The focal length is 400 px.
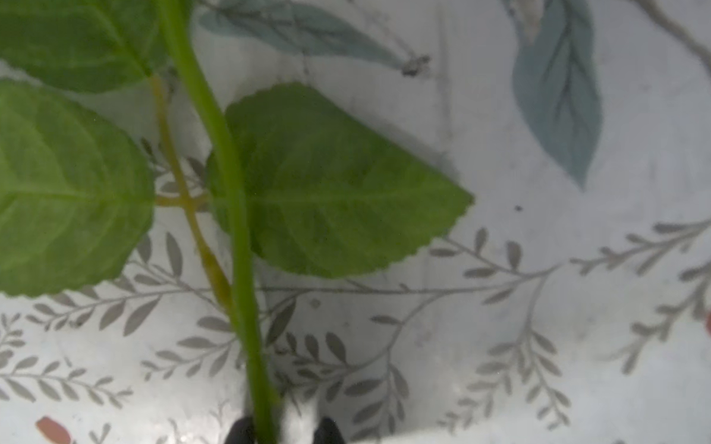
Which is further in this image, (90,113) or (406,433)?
(406,433)

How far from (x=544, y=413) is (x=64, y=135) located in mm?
119

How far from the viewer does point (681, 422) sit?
105mm

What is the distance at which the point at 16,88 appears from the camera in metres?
0.066

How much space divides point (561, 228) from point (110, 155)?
92 millimetres

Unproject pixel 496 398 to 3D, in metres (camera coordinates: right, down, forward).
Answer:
(0.031, 0.038, 0.099)

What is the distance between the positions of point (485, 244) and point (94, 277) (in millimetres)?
84

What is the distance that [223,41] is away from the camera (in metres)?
0.073

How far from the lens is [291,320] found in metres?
0.089

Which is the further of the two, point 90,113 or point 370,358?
point 370,358

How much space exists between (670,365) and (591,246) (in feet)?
0.107

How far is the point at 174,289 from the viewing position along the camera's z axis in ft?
0.276

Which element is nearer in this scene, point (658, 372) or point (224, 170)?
point (224, 170)

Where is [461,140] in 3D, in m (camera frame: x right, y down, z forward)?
(0.020, -0.015, 0.082)

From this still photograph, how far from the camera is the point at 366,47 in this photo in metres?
0.076

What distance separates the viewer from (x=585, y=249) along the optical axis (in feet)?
0.299

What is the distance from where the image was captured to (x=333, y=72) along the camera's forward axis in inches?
3.01

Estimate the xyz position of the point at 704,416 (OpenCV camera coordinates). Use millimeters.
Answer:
(75, 40, 105)

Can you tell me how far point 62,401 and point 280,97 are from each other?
88 millimetres

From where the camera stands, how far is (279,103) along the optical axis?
0.249ft

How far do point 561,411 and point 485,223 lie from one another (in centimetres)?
4.7
